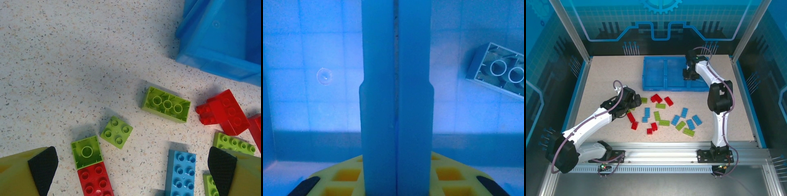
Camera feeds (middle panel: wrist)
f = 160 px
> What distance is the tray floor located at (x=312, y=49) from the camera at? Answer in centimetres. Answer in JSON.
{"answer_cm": 15.1}
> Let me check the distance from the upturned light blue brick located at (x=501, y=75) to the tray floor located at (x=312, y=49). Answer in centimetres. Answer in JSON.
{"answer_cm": 17.2}
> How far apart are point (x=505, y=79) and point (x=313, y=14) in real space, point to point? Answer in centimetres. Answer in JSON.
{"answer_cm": 17.9}
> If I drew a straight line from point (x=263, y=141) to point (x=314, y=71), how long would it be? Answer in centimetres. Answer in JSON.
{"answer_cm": 9.2}
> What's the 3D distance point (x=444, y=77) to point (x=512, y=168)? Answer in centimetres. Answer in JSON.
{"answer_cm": 11.5}
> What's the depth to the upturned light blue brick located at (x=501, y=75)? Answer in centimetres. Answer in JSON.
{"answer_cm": 13.3}
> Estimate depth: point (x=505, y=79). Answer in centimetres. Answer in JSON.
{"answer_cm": 13.3}
